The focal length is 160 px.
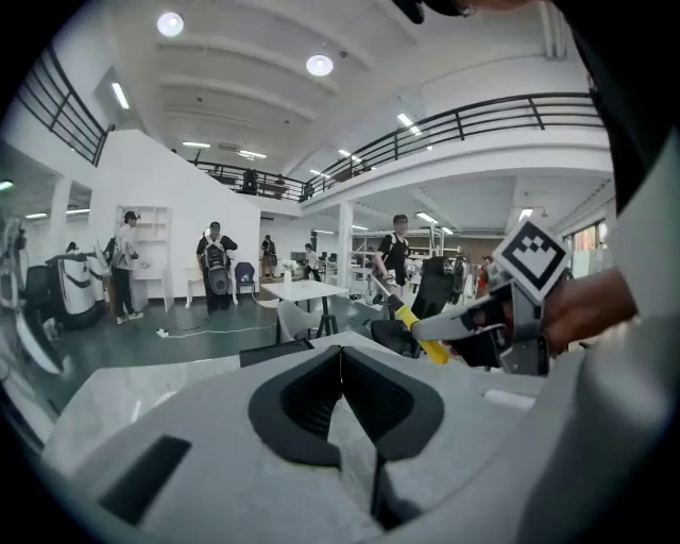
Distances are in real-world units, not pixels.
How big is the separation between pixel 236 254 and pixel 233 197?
1316 mm

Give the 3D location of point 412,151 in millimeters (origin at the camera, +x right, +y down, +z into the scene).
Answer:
(1512, -2441, 2764)

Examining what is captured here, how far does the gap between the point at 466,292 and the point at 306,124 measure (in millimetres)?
8234

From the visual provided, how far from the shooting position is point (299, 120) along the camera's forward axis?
191.28 inches

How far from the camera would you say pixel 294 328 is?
1068 millimetres

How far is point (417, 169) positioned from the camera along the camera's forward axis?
2422 mm

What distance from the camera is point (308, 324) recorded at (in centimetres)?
122.5

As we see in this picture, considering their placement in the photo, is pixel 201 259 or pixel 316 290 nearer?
pixel 316 290

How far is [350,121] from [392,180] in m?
3.25

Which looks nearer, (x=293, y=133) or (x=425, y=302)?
(x=425, y=302)

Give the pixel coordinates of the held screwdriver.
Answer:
[437, 355]

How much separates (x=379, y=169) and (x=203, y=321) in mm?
4254

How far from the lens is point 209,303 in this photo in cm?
245.4

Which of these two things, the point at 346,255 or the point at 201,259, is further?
the point at 346,255

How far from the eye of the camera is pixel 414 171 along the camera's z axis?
2456mm

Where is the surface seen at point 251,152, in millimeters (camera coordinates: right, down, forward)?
(-4315, -5603, 6211)

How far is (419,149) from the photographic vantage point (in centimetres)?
256.8

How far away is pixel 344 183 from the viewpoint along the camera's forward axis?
3.75 m
